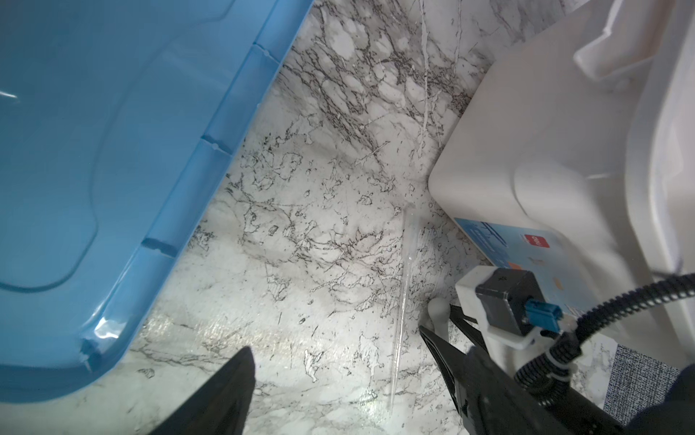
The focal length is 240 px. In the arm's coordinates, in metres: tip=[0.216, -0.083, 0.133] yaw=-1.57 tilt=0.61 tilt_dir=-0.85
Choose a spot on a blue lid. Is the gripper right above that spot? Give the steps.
Blue lid: pixel (134, 85)
Going straight down, the gripper lands at: (284, 276)
Gap right in the image ≈ -0.090 m
Gap up in the image ≈ 0.126 m
Image right, in the arm's axes = (cos(yaw), sin(yaw)) = (cos(-1.57), sin(-1.57)) = (0.001, -1.000)
Image up, in the arm's axes = (-sin(yaw), cos(yaw)) = (1.000, 0.001)
Move = gap right × image right + gap up × image up = -0.090 × (0.001, -1.000) + 0.126 × (1.000, 0.001) = (0.126, 0.090) m
New position = tip + move = (0.216, -0.083) + (0.126, 0.090) = (0.342, 0.007) m
Length of the move = √(0.126² + 0.090²) = 0.155 m
Lined up (within 0.02 m)? 0.155 ≥ 0.02, so no
